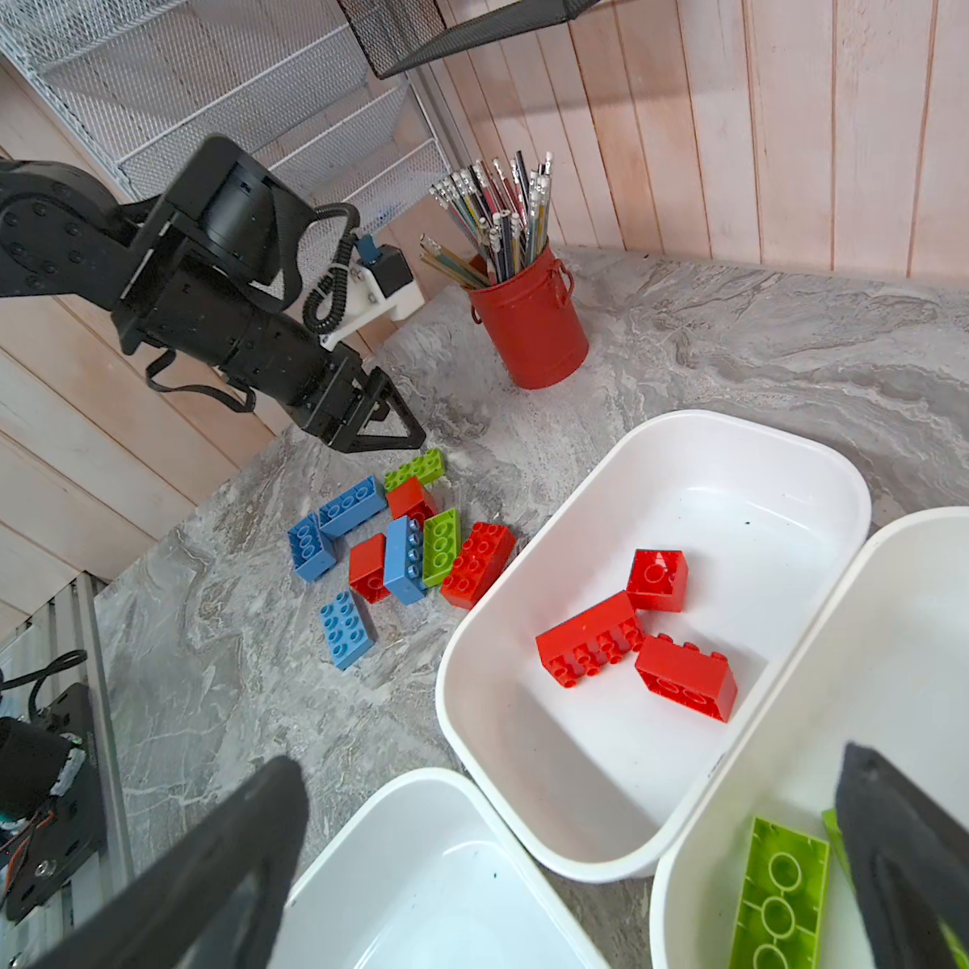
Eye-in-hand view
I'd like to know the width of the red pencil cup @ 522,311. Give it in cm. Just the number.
8.6
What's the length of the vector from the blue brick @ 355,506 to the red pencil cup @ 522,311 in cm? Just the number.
23.8
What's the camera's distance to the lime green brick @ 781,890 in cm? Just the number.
22.7
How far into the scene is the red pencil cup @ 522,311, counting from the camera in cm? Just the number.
50.9
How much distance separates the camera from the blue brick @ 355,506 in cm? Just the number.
52.7
